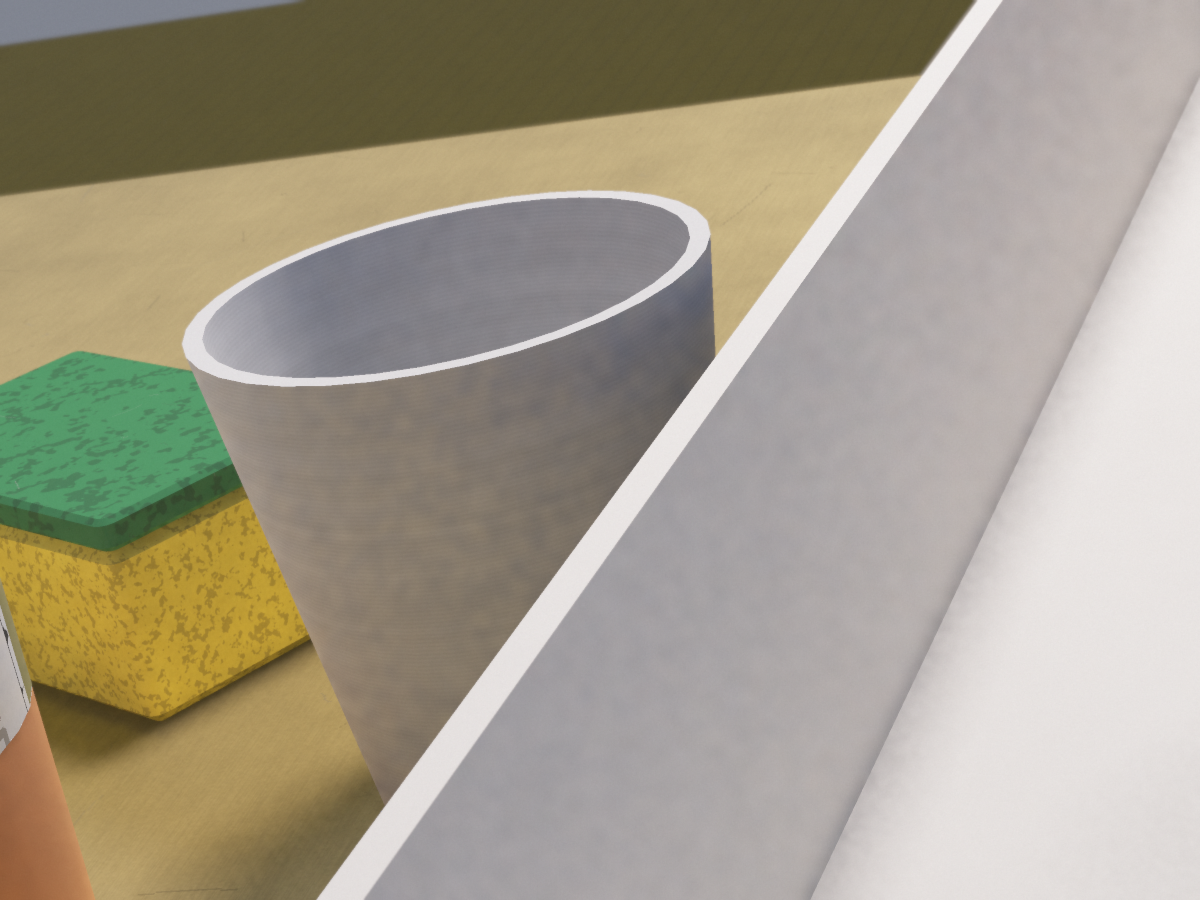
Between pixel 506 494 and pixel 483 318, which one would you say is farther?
pixel 483 318

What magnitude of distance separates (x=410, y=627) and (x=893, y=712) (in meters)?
0.076

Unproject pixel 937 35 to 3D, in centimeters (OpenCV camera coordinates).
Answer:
(48.0, -58.9, 444.5)

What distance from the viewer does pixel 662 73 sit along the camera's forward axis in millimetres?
4564

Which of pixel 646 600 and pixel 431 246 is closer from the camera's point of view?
pixel 646 600

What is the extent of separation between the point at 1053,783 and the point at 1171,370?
0.156 metres

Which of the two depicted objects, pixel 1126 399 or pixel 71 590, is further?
pixel 1126 399

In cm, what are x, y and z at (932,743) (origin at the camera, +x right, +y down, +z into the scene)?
(4.9, 4.3, 45.9)

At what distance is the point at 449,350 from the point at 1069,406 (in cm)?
13.2

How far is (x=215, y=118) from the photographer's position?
4875 mm

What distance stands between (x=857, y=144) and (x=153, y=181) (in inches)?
8.57

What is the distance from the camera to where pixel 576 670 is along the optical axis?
1.147 feet

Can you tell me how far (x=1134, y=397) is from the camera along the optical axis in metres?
0.569

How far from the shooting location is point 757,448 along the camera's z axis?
415 mm

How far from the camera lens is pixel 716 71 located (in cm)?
451.1

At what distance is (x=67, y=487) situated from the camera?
53.4 cm

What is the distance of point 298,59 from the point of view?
16.878 ft
